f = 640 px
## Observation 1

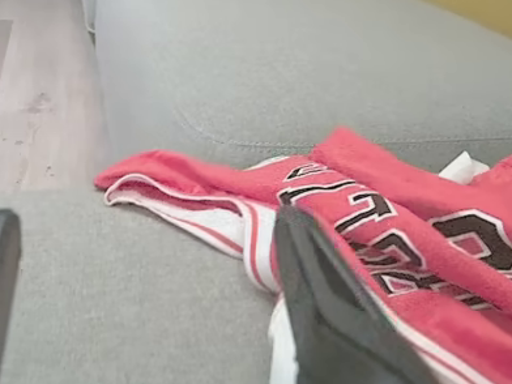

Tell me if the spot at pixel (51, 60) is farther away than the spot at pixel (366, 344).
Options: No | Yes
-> Yes
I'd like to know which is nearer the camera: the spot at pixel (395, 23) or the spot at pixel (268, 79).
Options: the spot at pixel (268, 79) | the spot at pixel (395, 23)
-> the spot at pixel (268, 79)
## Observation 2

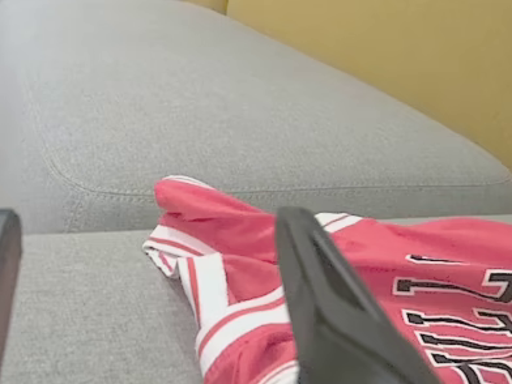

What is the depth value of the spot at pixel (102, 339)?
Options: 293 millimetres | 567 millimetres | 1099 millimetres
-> 293 millimetres
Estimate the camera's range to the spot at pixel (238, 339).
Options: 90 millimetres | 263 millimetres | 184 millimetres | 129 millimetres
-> 263 millimetres
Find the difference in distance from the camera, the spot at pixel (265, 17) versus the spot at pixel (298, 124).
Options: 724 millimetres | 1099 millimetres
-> 724 millimetres
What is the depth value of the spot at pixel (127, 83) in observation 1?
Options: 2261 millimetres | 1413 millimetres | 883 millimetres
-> 883 millimetres
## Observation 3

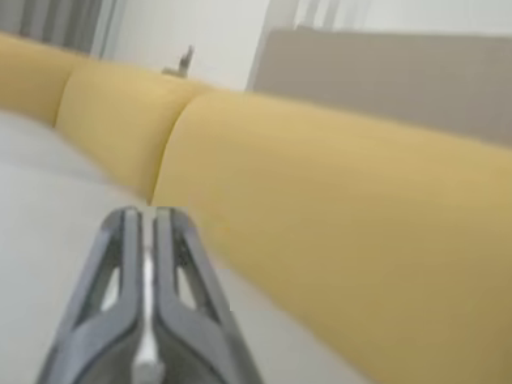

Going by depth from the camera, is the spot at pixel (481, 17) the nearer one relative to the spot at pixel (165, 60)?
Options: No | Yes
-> Yes
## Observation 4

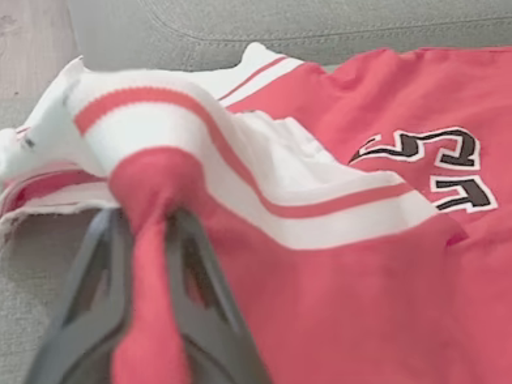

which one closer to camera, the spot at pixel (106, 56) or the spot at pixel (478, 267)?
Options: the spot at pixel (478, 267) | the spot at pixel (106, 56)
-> the spot at pixel (478, 267)
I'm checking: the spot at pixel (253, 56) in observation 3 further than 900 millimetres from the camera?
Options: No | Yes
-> Yes
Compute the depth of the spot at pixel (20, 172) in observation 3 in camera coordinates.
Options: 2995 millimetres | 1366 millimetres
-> 1366 millimetres
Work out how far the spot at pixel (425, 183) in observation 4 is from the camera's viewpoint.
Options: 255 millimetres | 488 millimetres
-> 255 millimetres
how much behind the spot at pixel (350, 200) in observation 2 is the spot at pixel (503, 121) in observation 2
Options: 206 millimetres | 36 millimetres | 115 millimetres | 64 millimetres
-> 206 millimetres
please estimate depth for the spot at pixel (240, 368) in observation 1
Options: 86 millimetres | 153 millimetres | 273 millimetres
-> 273 millimetres
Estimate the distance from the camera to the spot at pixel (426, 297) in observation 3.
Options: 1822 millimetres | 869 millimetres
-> 869 millimetres
